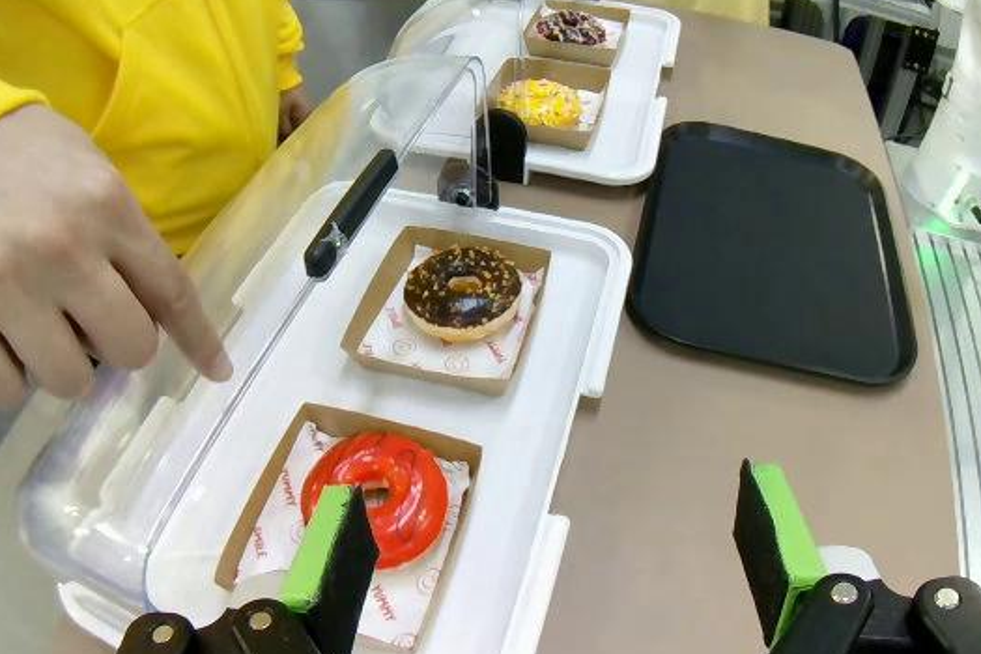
Q1. In this photo, with respect to the black tray located at (765, 258), does the chocolate-glazed donut located at (460, 294) appear left or right?
A1. Left.

Q2. To be at the black tray located at (765, 258), must the red donut located at (385, 462) go farther from the camera or closer to it?
A2. Farther.

Q3. So in this shot, is the black tray located at (765, 258) right or left of the red donut located at (385, 462)?
A3. Right.

Q4. Considering only the vertical axis of the image, is the red donut located at (385, 462) down or up from the black tray located at (765, 258)?
A4. Down.

Q5. Quick check: is the chocolate-glazed donut located at (460, 294) less than 20 cm wide?
A5. Yep.

Q6. Using the chocolate-glazed donut located at (460, 294) as the origin, is the red donut located at (385, 462) up or down along the image's vertical axis?
A6. Down.

